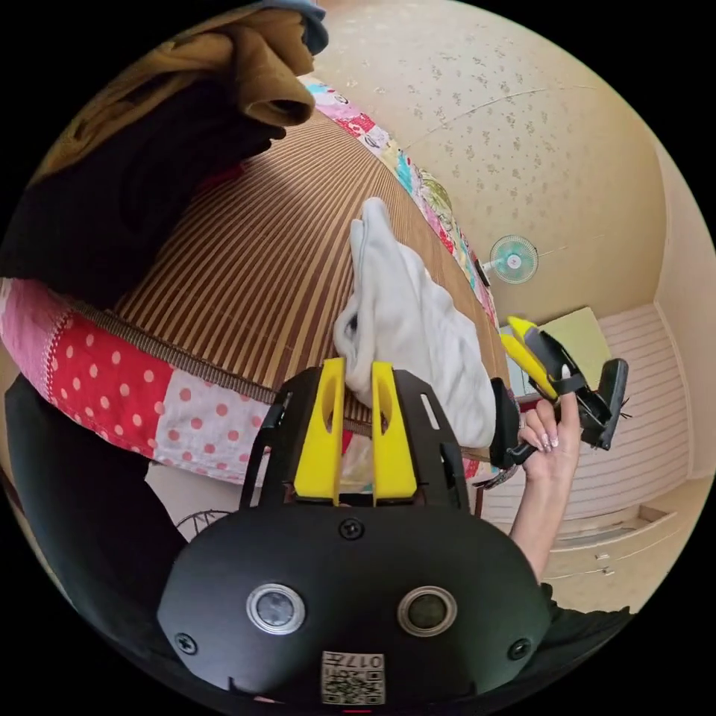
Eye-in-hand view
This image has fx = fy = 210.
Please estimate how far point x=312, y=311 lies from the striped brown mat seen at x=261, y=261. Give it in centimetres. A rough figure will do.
7 cm.
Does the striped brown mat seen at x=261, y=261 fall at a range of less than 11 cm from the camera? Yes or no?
No.
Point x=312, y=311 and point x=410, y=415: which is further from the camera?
Point x=312, y=311.
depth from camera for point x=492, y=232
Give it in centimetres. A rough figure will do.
124 cm.
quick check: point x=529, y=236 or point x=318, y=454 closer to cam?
Point x=318, y=454.
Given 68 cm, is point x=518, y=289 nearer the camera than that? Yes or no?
No.
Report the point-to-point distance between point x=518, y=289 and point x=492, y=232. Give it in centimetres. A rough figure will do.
68 cm.
